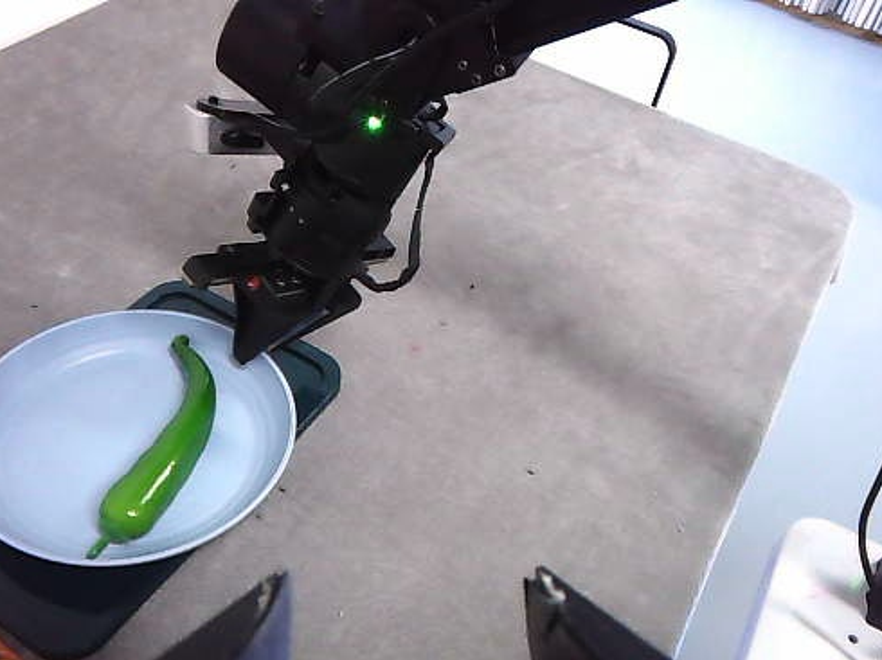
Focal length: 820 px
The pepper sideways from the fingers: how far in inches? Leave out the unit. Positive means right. -6.0
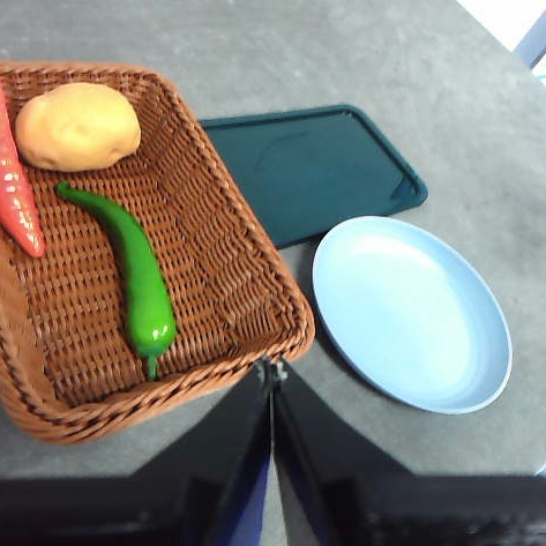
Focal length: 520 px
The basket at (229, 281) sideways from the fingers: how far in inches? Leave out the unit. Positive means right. -1.3
